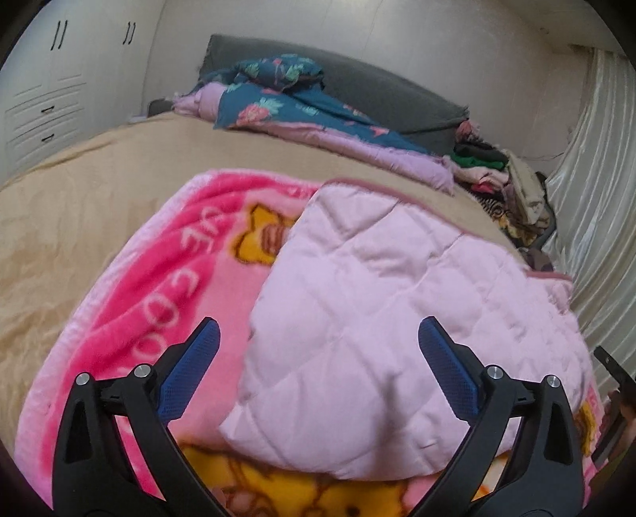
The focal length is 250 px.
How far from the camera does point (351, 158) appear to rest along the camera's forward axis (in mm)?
1036

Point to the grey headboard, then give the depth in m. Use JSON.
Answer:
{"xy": [378, 88], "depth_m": 1.496}

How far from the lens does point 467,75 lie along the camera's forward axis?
1438 millimetres

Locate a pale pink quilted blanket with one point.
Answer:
(390, 318)

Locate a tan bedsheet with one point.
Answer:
(99,191)

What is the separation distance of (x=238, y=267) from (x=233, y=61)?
183.6 cm

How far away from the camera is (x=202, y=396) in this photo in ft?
0.547

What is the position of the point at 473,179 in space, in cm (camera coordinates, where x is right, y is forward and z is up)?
(105.4, 136.9, 49.7)

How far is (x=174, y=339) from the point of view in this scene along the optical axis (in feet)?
0.652

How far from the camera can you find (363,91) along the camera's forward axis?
1.504 meters

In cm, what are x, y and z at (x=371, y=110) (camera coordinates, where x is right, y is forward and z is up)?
(39.6, 155.9, 104.8)

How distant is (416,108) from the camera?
1544 millimetres

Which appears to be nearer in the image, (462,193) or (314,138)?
(314,138)

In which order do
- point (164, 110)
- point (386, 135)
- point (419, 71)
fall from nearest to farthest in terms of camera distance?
point (386, 135), point (164, 110), point (419, 71)

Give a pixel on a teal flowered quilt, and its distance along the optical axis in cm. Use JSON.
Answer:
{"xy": [286, 103], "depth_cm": 98.4}

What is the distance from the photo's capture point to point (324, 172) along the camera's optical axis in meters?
0.781

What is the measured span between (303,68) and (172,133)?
2.382 ft

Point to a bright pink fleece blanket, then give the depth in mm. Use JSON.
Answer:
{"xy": [159, 278], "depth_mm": 242}

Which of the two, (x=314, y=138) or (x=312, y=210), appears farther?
(x=314, y=138)

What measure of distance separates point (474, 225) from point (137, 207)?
1.106 metres

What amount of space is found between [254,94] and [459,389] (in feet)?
4.181

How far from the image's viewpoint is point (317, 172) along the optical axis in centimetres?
76.2
